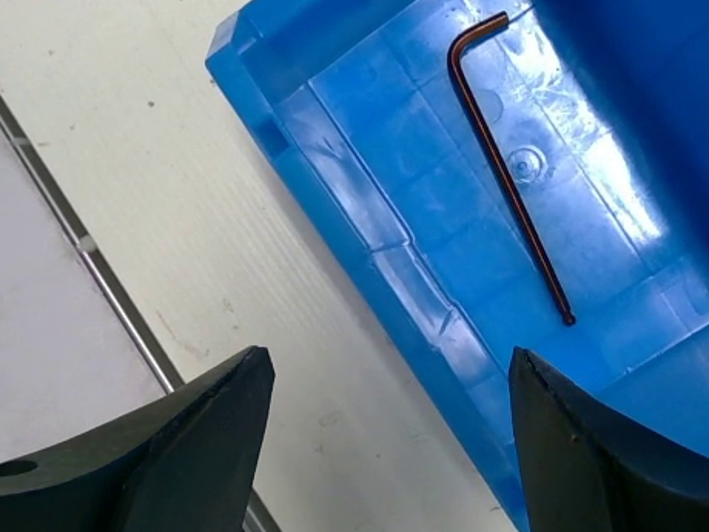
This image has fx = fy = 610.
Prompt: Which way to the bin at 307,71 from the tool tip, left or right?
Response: left

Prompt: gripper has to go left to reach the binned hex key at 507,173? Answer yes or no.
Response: no

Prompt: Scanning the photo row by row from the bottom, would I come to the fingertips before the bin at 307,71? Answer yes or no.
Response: yes

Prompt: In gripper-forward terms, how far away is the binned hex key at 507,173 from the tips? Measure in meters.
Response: 0.141 m

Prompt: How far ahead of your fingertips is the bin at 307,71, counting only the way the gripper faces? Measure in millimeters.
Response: 176 mm

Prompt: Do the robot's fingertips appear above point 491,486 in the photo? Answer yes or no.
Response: yes

